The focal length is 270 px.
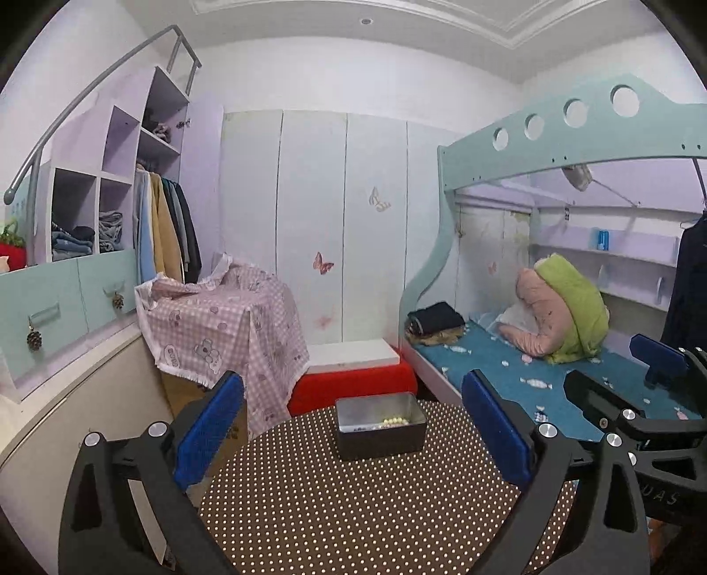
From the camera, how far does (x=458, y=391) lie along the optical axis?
3.640 ft

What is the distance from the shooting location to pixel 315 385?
1375mm

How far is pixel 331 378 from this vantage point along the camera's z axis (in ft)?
4.566

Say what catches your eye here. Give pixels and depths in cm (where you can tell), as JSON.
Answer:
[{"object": "dotted counter", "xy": [353, 508], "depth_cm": 29.5}, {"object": "pale bead bracelet", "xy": [393, 420]}]

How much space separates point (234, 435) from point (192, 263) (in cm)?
88.5

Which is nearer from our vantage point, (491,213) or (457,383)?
(457,383)

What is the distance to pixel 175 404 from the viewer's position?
88.0cm

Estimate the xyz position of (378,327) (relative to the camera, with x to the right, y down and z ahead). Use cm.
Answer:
(15.3, 20.3, 179.3)

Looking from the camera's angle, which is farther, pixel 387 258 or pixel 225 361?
pixel 387 258

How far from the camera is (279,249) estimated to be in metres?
1.558

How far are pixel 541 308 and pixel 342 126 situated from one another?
161.4cm

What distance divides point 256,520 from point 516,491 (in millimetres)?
378

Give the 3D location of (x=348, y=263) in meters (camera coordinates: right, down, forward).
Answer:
(-0.039, -0.199, 1.663)

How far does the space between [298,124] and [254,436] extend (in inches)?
64.61

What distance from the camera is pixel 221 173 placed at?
54.06 inches

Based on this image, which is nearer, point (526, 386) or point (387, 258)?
point (526, 386)

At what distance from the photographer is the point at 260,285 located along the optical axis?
4.043 feet

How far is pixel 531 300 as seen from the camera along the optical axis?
1404 mm
